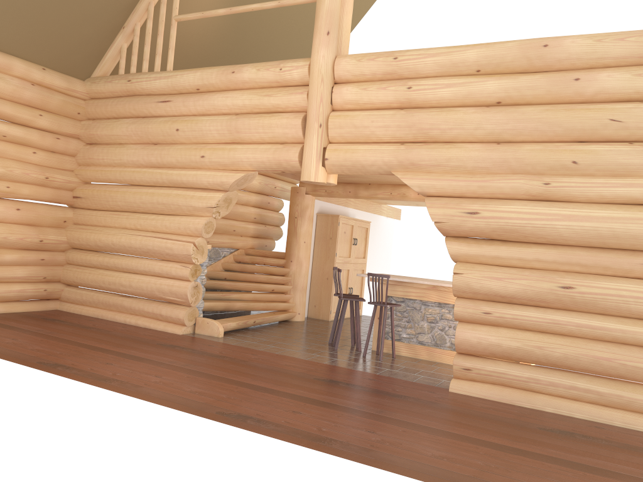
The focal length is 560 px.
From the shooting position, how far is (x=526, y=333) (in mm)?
6718

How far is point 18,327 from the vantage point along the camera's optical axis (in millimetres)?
8513

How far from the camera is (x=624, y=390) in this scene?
6.18 meters

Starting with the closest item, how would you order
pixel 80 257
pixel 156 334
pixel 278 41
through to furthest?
pixel 156 334, pixel 80 257, pixel 278 41

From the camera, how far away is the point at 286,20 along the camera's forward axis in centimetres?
1299

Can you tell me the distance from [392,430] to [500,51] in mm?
4808

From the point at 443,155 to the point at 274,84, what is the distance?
3.07 m

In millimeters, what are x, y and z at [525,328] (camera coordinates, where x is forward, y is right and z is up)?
(6744, 2475, -1061)

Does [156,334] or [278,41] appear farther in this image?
[278,41]

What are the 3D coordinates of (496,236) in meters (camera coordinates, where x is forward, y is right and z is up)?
(6.98, 2.19, 0.05)

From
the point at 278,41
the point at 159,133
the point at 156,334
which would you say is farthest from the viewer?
the point at 278,41

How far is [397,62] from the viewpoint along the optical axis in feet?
25.2

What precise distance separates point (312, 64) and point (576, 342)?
517 centimetres

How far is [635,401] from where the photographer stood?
610 centimetres

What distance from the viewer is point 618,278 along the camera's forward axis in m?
6.33

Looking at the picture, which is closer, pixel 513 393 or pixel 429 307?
pixel 513 393

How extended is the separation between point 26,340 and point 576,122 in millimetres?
7644

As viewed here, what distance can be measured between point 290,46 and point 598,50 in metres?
8.66

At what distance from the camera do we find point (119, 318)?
32.1ft

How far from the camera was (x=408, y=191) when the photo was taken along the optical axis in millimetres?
10972

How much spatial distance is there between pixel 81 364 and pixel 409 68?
5.68 metres

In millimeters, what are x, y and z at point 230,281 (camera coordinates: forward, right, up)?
(11598, -1890, -844)

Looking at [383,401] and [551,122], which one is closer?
[383,401]
